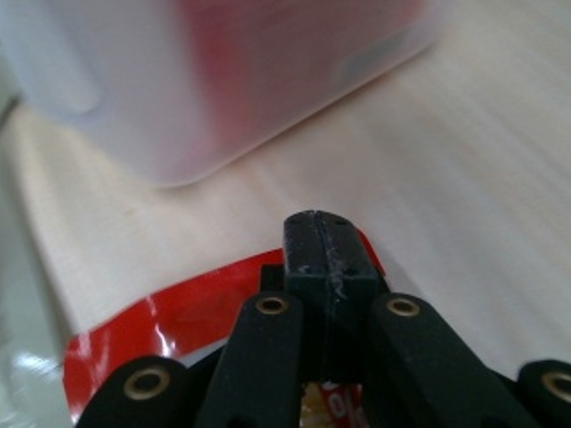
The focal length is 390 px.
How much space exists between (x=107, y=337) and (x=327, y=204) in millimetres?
76

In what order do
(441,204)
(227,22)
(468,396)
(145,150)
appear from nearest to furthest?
1. (468,396)
2. (227,22)
3. (145,150)
4. (441,204)

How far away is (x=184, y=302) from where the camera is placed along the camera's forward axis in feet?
0.288

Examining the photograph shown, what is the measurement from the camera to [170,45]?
7.8cm

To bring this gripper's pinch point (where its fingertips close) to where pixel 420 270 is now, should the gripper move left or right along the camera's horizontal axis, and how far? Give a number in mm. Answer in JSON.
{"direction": "right", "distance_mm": 35}

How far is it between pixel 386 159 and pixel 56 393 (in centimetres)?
12.1

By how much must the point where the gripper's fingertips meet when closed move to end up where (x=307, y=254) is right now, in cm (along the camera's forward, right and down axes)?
(-3.0, -0.1, 0.2)

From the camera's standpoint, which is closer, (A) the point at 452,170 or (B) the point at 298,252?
(B) the point at 298,252

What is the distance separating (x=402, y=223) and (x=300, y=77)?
0.055 m

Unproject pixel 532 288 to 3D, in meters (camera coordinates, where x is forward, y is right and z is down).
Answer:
(0.114, 0.072, 0.022)

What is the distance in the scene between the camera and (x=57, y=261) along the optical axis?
128 mm

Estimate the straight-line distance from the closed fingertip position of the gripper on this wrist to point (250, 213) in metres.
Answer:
0.025

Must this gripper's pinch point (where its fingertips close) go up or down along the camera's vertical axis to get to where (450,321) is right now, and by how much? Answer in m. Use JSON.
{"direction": "down", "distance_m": 0.025}

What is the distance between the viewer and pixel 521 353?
108 millimetres

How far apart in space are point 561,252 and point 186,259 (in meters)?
0.115

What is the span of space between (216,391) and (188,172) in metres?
0.084

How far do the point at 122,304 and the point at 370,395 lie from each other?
8.3cm

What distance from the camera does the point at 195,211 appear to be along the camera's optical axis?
0.430 feet

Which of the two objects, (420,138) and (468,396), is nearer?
(468,396)

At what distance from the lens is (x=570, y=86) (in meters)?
0.140

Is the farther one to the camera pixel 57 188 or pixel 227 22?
pixel 57 188

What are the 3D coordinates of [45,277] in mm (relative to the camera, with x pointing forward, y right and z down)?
(124, -78, 21)

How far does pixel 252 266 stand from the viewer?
0.093m

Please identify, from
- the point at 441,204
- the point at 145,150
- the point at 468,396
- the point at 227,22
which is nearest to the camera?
the point at 468,396

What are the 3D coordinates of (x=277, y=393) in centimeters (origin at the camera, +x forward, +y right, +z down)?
(5.1, -0.1, 2.4)

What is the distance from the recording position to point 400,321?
0.067 metres

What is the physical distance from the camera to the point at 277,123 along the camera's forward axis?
0.127m
